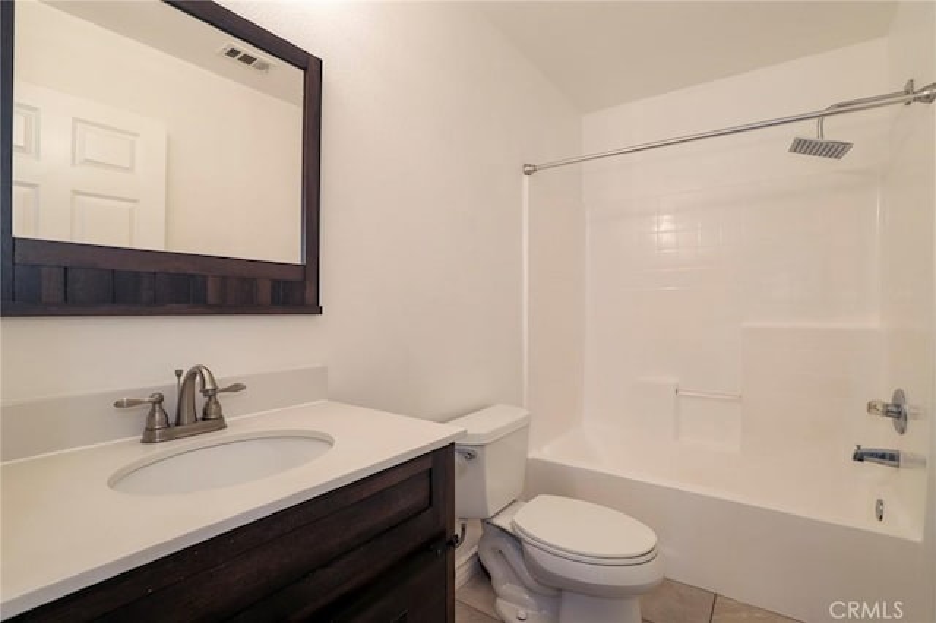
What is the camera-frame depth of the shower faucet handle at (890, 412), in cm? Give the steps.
Edge pixels: (900, 388), (900, 435)
Physical size across the line of sight ≈ 16.9 cm
Apparent size = 435 − 388 = 47 px
Focal length ≈ 440 px
Depth = focal length × physical size / apparent size = 440 × 16.9 / 47 = 158.2 cm
